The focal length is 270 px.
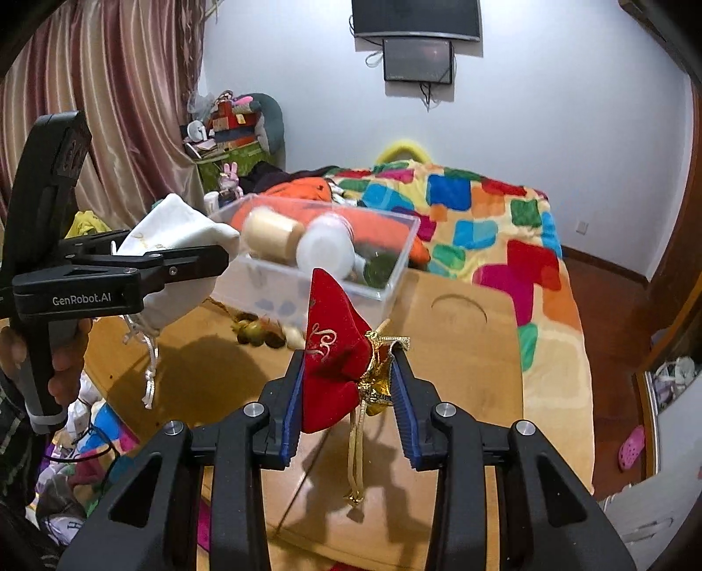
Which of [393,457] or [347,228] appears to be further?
[347,228]

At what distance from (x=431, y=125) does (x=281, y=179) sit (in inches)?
39.52

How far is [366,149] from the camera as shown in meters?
1.633

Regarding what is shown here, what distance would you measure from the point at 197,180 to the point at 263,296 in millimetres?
1917

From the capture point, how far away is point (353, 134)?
5.202 ft

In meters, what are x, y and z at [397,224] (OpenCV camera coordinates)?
(0.064, -0.082, 0.324)

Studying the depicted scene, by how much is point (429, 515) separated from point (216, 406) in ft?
0.617

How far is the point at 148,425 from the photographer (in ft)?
0.560

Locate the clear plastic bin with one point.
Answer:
(400, 265)

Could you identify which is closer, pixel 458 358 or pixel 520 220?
pixel 458 358

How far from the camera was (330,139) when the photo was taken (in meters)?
1.669

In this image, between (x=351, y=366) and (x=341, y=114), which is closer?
(x=351, y=366)

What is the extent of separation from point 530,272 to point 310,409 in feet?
1.950

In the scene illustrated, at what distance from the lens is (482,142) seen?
1305mm

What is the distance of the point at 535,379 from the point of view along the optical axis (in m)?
0.348

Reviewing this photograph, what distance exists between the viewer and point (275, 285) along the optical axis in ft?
0.773

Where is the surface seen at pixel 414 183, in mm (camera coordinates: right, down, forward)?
(229, -356, 828)

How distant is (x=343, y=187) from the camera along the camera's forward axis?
2.721ft
